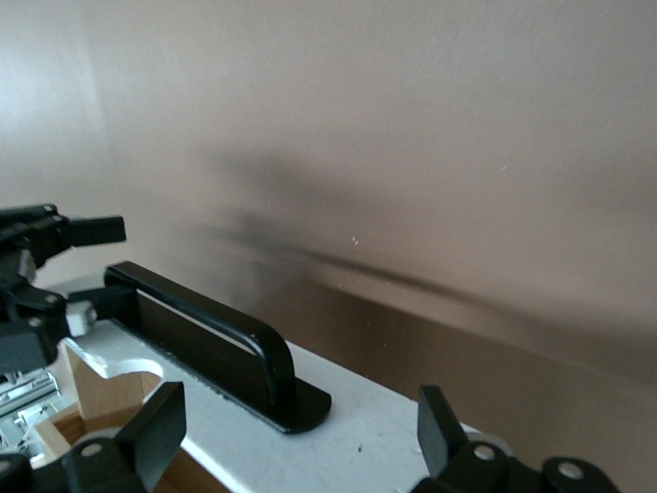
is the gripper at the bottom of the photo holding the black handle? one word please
no
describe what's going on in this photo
a white panel with a black handle on it sits in front of a shiny, brownish metallic surface, with some wooden parts showing at the lower left. black gripper fingers poke in from the bottom, and more black robot-like hardware is visible on the left.
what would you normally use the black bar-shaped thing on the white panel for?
it's a handle for pulling or pushing something open or shut.
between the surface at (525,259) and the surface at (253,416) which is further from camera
The surface at (525,259)
